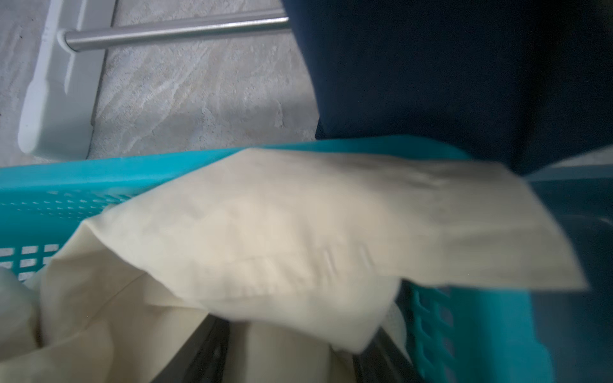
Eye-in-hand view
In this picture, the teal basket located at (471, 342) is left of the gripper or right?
I'd say right.

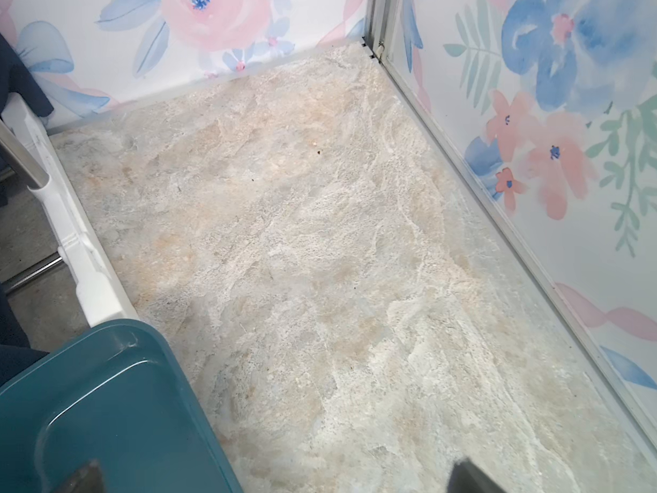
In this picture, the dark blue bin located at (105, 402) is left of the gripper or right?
I'd say left.

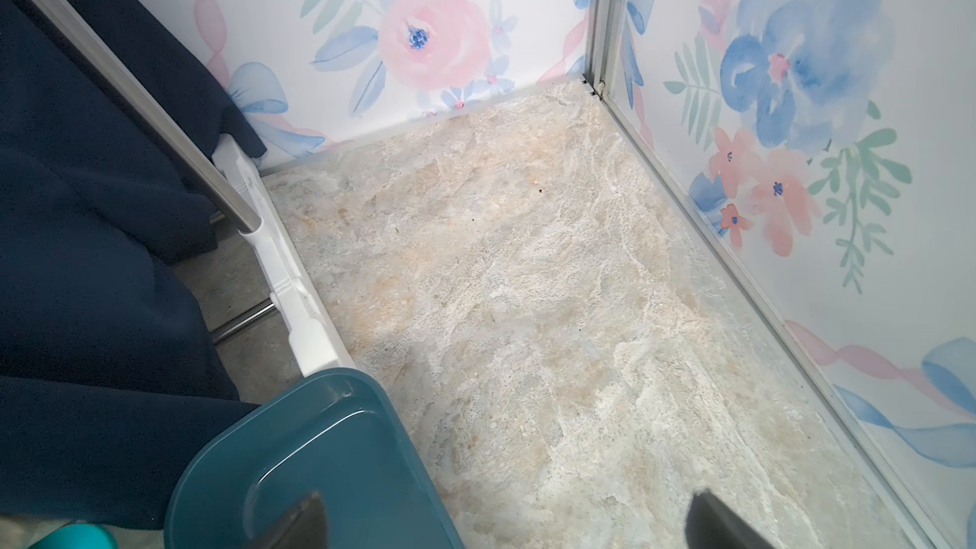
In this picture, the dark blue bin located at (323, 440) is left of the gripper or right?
I'd say left.

